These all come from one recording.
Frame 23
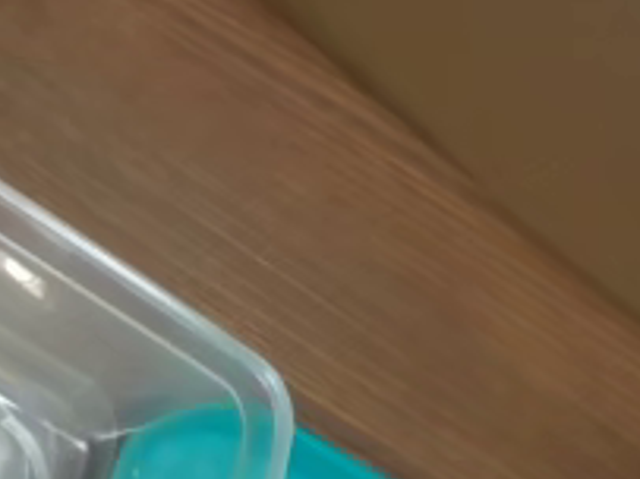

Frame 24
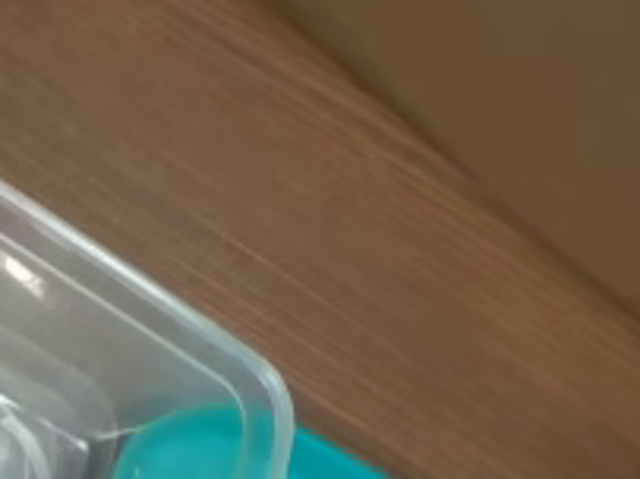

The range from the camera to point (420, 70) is 507 mm.
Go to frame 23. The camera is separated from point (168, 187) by 427 mm.
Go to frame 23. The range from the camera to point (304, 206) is 475 mm.
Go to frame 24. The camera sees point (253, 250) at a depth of 447 mm.
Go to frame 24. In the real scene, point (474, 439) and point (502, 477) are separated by 26 mm, point to point.
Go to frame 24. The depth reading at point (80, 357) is 323 mm.
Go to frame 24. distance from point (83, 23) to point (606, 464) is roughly 362 mm
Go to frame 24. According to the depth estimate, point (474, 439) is 508 mm from the camera.
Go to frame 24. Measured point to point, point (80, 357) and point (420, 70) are 251 mm apart.
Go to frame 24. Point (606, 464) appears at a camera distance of 573 mm.
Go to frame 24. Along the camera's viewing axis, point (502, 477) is 514 mm out.
